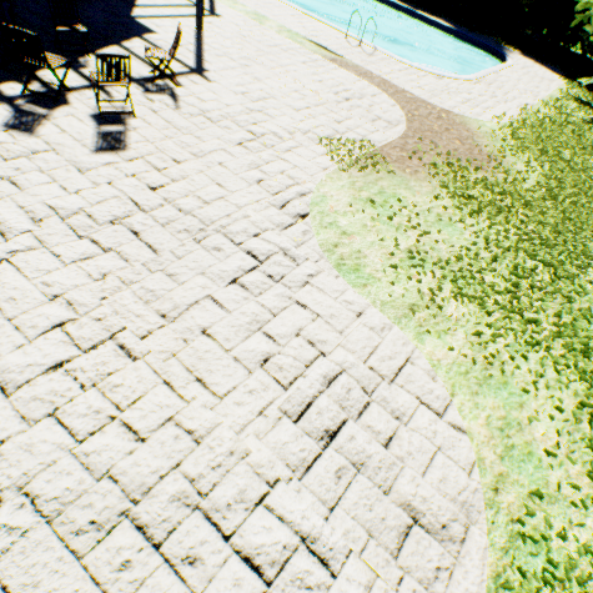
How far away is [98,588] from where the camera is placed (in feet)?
10.6

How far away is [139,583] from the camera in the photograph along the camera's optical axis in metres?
3.28

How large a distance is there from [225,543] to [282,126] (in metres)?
7.52

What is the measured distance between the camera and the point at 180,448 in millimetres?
3914

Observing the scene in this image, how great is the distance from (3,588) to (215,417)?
5.86 feet

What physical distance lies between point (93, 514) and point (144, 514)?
380mm

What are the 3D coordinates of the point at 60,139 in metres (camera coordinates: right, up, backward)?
(-3.75, 2.55, -6.52)

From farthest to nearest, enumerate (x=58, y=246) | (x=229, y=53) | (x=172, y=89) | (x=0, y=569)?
(x=229, y=53)
(x=172, y=89)
(x=58, y=246)
(x=0, y=569)

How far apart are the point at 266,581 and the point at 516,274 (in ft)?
19.0

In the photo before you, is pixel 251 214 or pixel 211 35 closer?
pixel 251 214

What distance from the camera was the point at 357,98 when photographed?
34.3ft

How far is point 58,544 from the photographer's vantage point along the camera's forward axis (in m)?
3.34

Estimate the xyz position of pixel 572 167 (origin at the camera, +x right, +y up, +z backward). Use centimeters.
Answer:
(786, 367, -1045)

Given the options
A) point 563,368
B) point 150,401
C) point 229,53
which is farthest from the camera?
point 229,53

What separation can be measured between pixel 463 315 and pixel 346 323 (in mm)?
1862

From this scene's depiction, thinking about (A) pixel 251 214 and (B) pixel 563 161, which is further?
(B) pixel 563 161

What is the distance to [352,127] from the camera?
914cm

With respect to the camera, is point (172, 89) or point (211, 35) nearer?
point (172, 89)

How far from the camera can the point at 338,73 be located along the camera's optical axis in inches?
449

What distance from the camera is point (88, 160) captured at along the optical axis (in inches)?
249

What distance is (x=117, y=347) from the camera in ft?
14.5

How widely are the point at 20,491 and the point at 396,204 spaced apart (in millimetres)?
6519

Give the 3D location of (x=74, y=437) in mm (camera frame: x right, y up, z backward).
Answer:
(-1926, -1208, -3815)
